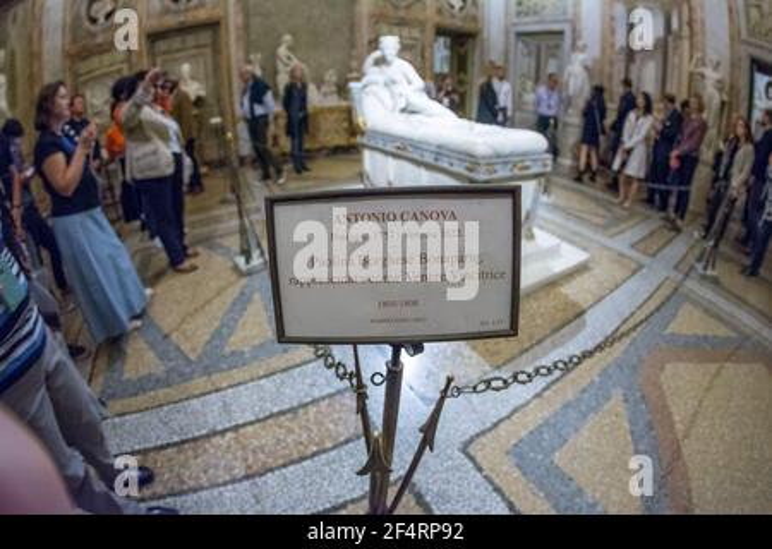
1. Work out how long the woman in blue skirt @ (86, 223) is.
1.58 m
